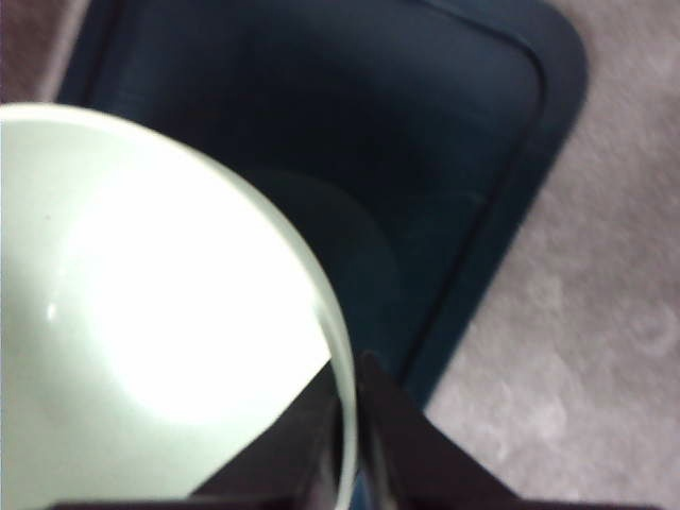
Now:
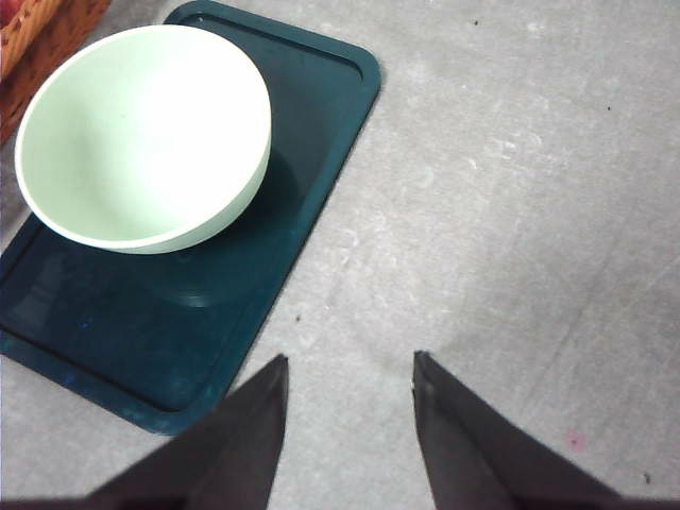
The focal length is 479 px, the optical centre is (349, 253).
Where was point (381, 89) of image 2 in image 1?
[583, 110]
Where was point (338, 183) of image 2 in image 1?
[472, 329]
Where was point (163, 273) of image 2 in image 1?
hidden
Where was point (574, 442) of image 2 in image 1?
out of view
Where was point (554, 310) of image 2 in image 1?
out of view
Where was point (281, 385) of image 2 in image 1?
on the gripper
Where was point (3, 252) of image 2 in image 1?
out of view
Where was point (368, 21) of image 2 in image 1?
out of view
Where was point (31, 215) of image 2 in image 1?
out of view
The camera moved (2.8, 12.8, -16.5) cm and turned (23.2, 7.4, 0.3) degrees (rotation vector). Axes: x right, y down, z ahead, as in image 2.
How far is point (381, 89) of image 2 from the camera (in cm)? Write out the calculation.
Same point in image 1: (583, 110)
Lens distortion: small
Without the rotation = (583, 110) rotated by (-23.2, -7.4, -0.3) degrees = (503, 310)
Parallax in y = 310 - 89 = 221 px
Pixels from centre = 310 - 253 = 57 px
Depth = (focal length * move down - pixels from centre * move ahead) / parallax = (479 * 12.8 - 57 * (-16.5)) / 221 = (6131.2 - (-940.5)) / 221 = 7071.7 / 221 = 32.0 cm
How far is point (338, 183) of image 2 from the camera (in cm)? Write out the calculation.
Same point in image 1: (472, 329)
Lens distortion: small
Without the rotation = (472, 329) rotated by (-23.2, -7.4, -0.3) degrees = (423, 549)
Parallax in y = 549 - 183 = 366 px
Pixels from centre = 549 - 253 = 296 px
Depth = (focal length * move down - pixels from centre * move ahead) / parallax = (479 * 12.8 - 296 * (-16.5)) / 366 = (6131.2 - (-4884)) / 366 = 11015.2 / 366 = 30.1 cm
